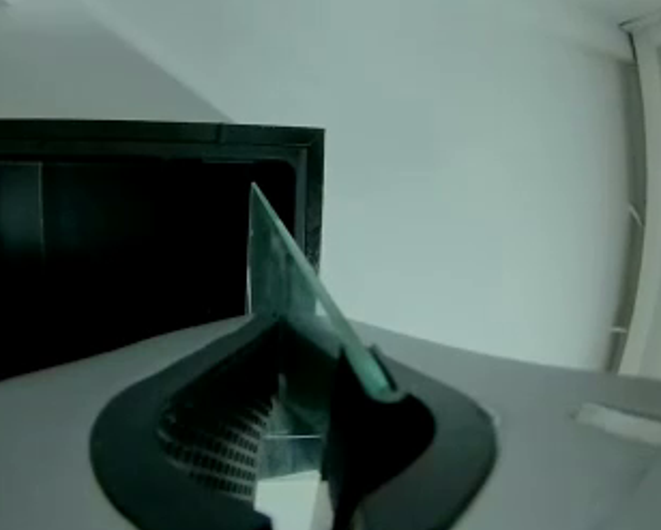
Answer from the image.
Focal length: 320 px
<question>Depth reading at the spot at column 41, row 243? Reply in plain English.</question>
<answer>The camera is separated from the spot at column 41, row 243 by 507 mm.</answer>
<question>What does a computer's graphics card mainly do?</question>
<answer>It processes and produces the images shown on the screen.</answer>
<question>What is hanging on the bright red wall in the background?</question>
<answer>The wall is pale, not red.</answer>
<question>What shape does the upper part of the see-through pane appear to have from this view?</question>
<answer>It looks like a pointed triangle.</answer>
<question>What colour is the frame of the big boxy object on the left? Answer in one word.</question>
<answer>Black</answer>
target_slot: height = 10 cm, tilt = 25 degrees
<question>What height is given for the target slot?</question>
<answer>10 cm</answer>
